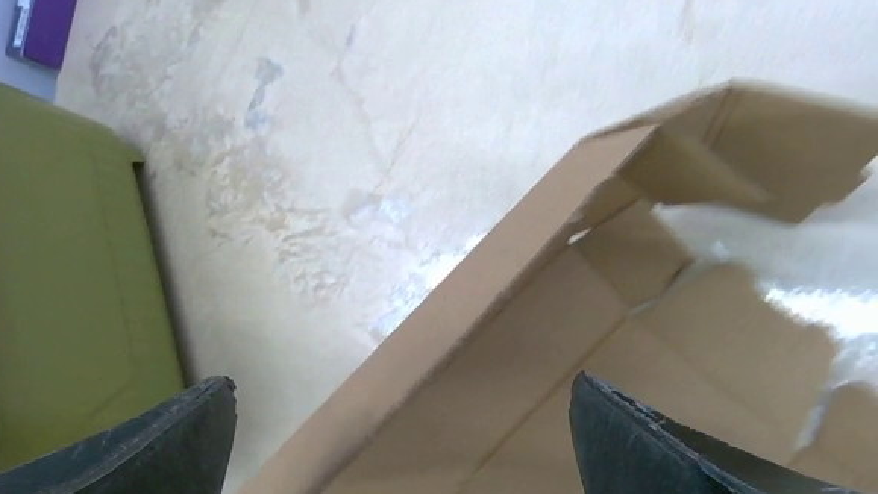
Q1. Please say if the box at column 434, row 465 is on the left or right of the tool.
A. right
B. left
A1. A. right

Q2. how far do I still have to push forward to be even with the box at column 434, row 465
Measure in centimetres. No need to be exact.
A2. 5 centimeters.

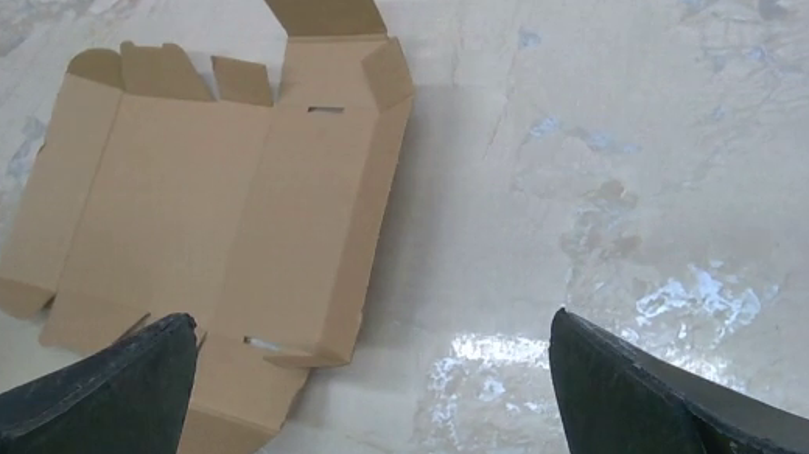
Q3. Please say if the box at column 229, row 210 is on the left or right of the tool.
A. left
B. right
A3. A. left

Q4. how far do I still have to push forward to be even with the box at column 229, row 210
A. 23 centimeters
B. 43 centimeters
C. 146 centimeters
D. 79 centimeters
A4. A. 23 centimeters

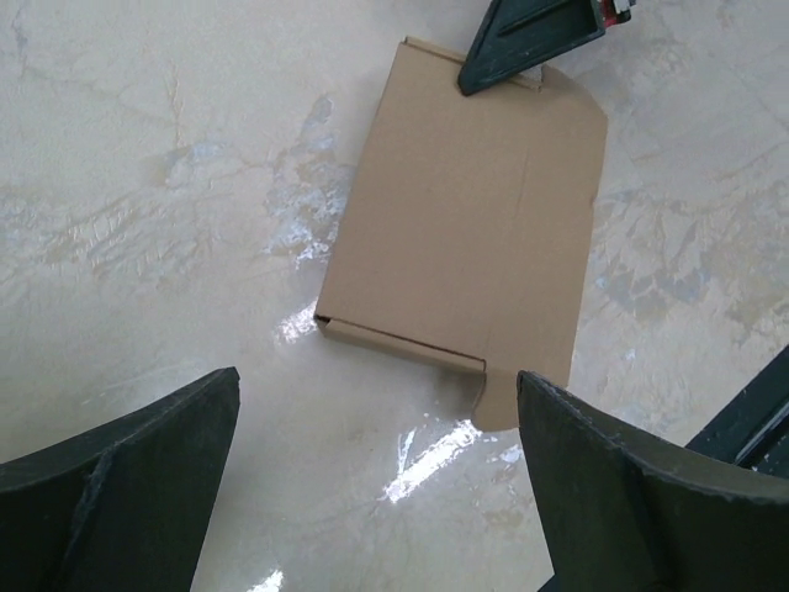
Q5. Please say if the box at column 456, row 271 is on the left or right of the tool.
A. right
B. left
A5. A. right

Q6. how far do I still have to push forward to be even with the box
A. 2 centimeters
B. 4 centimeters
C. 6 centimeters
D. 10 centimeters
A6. D. 10 centimeters

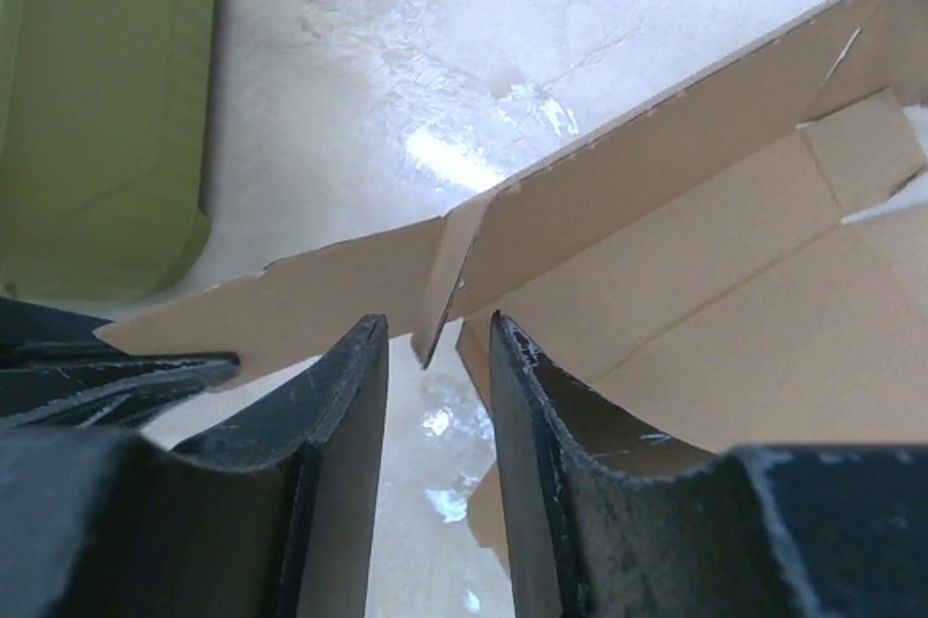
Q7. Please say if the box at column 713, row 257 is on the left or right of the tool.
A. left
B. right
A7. B. right

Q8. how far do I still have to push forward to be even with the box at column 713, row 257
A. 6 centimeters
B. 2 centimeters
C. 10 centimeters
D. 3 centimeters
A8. C. 10 centimeters

